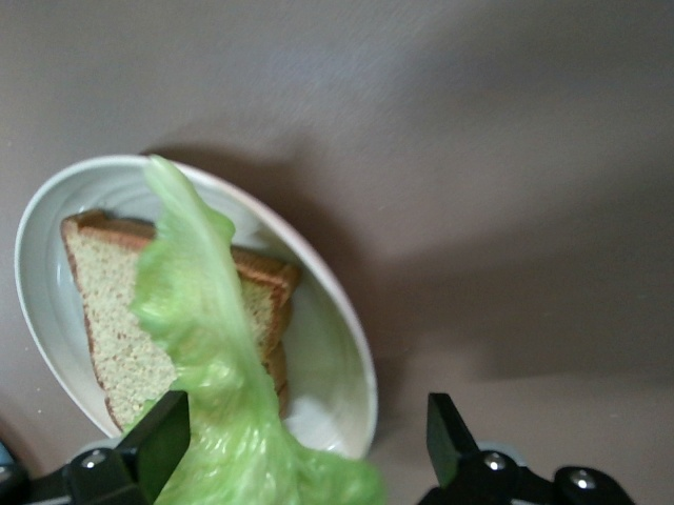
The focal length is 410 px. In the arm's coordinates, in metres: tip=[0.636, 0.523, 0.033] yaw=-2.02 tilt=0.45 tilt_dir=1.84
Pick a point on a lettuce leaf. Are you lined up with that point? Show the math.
Lettuce leaf: at (244, 458)
Where the gripper would land: (312, 402)
Error right in the picture ≈ -0.014 m
Error up in the picture ≈ -0.005 m
Picture right, in the arm's axes = (cos(yaw), sin(yaw)) = (cos(-2.02), sin(-2.02)) = (-0.434, -0.901)
Picture up, in the arm's axes = (-sin(yaw), cos(yaw)) = (0.901, -0.434)
Move = error right * picture right + error up * picture up = -0.014 * (-0.434, -0.901) + (-0.005) * (0.901, -0.434) = (0.002, 0.015) m
Goal = tip + move = (0.636, 0.523) + (0.002, 0.015) = (0.638, 0.538) m
Distance to move = sqrt(0.002^2 + 0.015^2) = 0.015 m
Lined up (within 0.02 m)? 0.015 < 0.02, so yes
